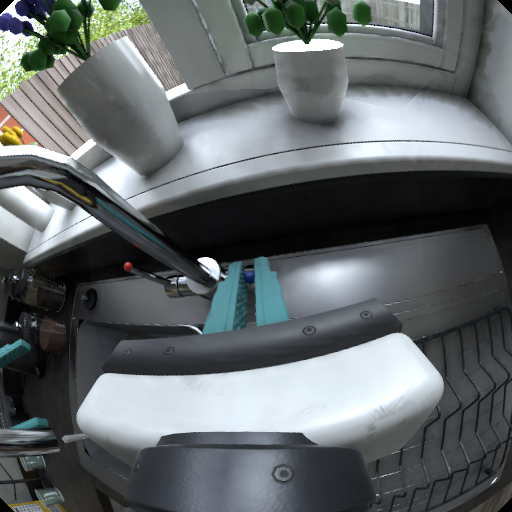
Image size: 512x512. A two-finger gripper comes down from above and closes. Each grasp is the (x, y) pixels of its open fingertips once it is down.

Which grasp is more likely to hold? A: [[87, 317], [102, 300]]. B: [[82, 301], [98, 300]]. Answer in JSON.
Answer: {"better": "B", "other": "misses"}

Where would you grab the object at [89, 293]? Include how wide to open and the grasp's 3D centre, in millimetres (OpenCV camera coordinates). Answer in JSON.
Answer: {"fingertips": [[86, 314], [94, 284]], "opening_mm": 73, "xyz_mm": [-374, 98, 370]}

